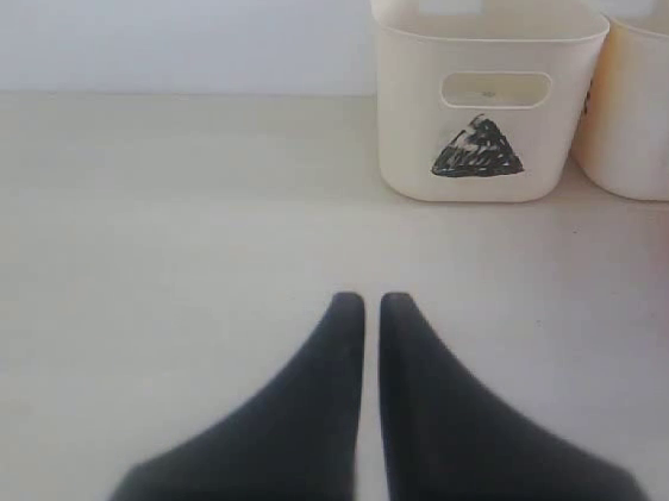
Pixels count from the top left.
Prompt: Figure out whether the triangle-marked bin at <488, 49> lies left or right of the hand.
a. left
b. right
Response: b.

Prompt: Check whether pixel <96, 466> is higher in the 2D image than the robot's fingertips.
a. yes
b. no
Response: b.

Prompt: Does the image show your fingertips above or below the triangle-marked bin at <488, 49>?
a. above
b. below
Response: b.

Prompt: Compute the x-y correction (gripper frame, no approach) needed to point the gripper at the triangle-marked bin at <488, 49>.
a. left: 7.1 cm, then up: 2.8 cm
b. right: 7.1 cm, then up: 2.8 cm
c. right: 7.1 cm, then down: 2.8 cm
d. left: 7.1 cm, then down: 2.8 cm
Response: b.

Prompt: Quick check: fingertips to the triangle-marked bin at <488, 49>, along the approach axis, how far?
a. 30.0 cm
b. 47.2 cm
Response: a.

